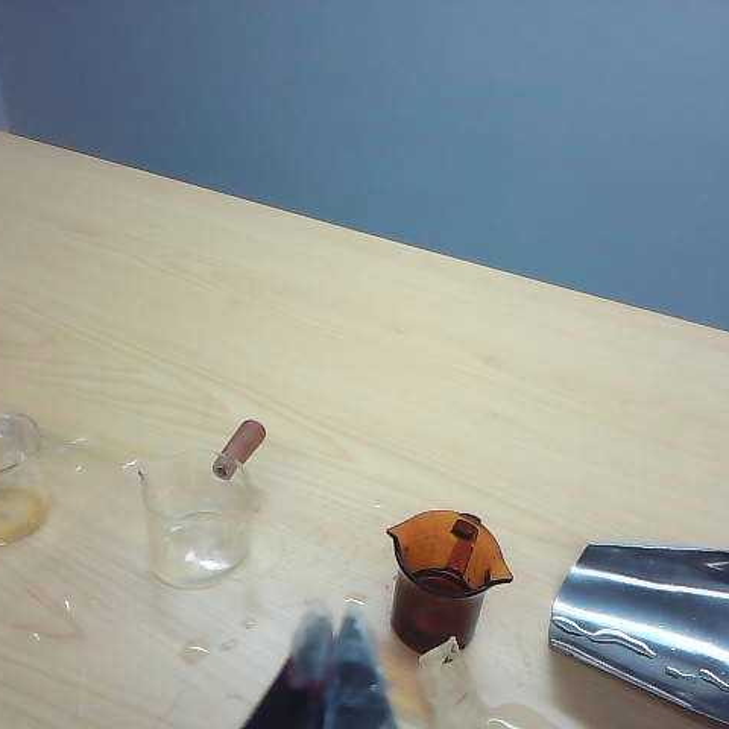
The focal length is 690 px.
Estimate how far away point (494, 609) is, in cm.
42.5
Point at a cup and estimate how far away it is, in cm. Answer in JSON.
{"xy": [198, 509], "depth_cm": 46.5}
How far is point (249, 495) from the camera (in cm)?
48.0
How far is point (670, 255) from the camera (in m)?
0.73
